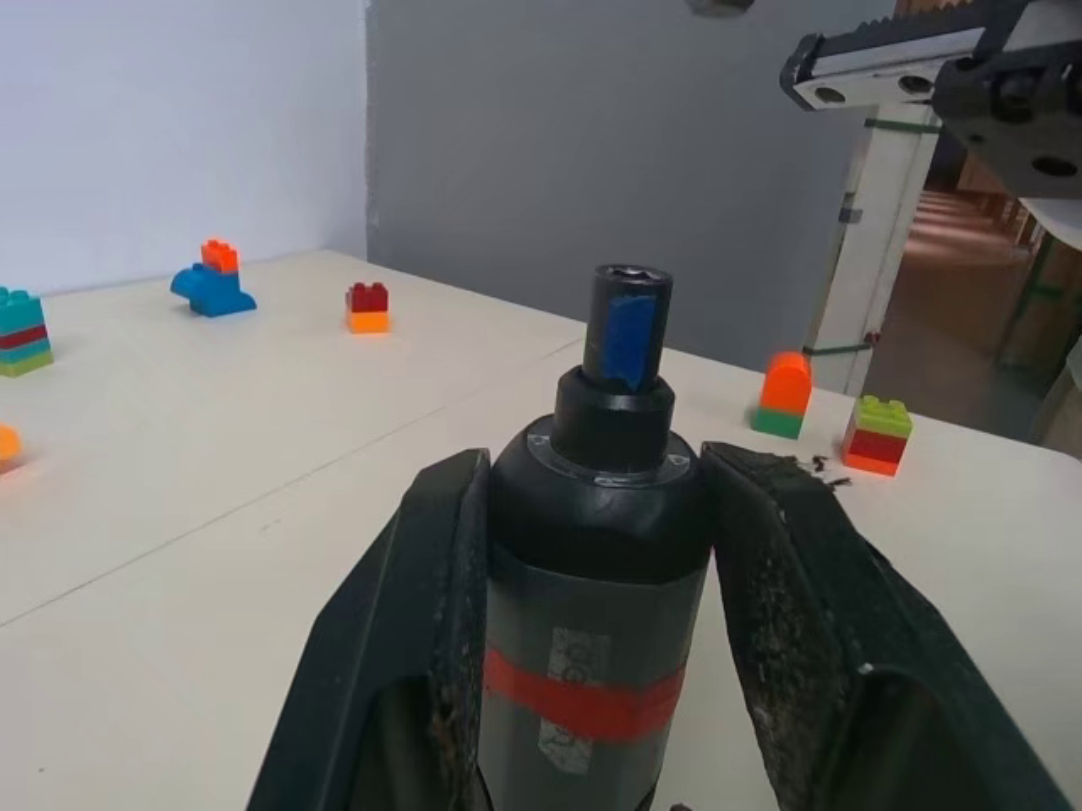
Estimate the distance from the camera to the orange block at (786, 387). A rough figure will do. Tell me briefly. It's 46cm away.
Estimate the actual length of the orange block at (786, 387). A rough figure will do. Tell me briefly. Somewhere around 4cm.
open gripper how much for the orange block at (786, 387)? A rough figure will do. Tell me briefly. Best guess: 3cm.
